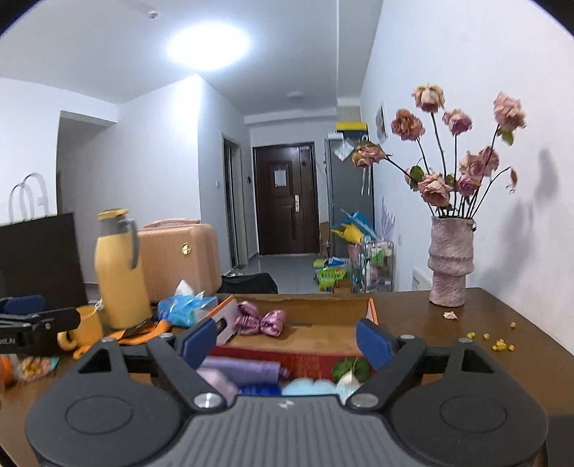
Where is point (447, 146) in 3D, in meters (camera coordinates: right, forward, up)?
(0.671, 0.903, 0.478)

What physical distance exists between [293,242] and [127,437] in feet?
16.098

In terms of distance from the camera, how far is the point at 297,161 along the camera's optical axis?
4612mm

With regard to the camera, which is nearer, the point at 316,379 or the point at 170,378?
the point at 170,378

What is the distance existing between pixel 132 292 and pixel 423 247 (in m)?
1.398

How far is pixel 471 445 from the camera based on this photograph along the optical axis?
0.109 feet

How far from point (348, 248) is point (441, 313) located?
2391mm

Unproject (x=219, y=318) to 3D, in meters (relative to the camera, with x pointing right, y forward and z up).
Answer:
(-0.142, 0.529, -0.121)

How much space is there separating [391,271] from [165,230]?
187.9 cm

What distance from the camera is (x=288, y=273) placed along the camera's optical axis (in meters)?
3.753

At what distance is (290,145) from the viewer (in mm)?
4564

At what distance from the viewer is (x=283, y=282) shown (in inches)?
134.45

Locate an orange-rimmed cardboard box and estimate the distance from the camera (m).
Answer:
[371,308], 0.501 m

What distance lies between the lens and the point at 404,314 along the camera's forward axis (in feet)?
1.984

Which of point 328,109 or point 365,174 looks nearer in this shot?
point 365,174

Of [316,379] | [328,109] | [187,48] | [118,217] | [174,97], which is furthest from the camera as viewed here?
[328,109]

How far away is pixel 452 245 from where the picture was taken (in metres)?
0.566

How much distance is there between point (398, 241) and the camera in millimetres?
1918
